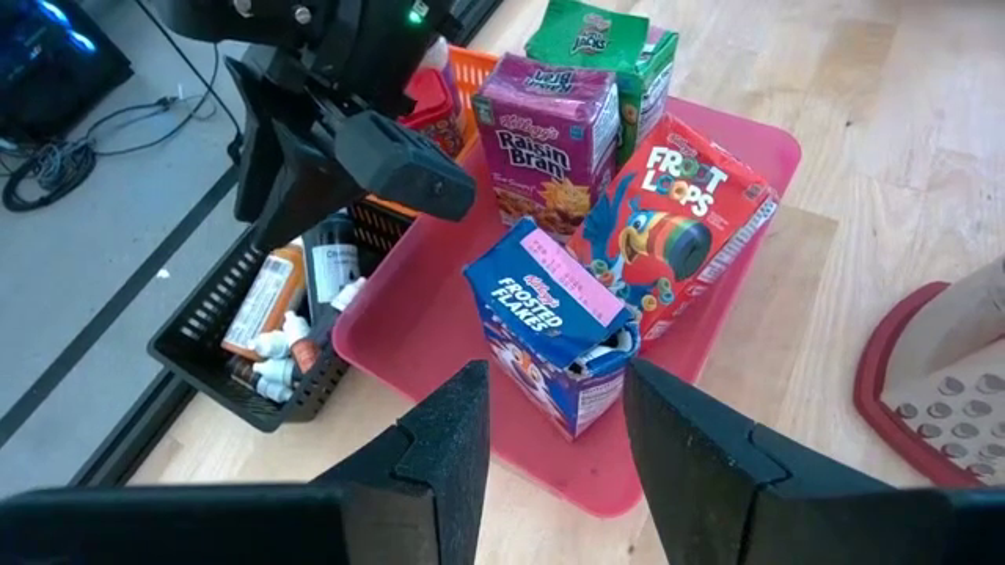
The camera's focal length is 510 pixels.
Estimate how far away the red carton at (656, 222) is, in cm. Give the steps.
Actual size ~ 7.9 cm
Endpoints: (611, 184), (720, 276)
Apparent size = sqrt((720 - 611)**2 + (276 - 184)**2) = 143 px
Depth = focal length * actual size / apparent size = 510 * 7.9 / 143 = 28.2 cm
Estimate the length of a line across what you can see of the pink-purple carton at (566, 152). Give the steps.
Actual size ~ 8.0 cm
Endpoints: (480, 138), (613, 161)
Apparent size = sqrt((613 - 480)**2 + (161 - 138)**2) = 135 px
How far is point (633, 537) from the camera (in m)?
0.28
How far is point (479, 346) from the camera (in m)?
0.34
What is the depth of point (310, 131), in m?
0.23
